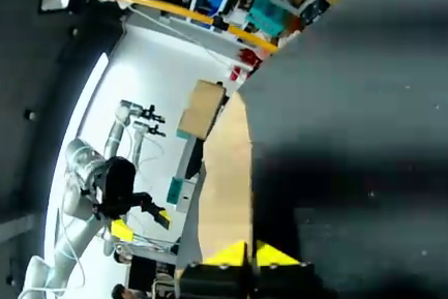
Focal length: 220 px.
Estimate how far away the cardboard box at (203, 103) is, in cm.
138.8
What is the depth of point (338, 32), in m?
0.23
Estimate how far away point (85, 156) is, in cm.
40.3
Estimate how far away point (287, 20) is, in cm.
221.2
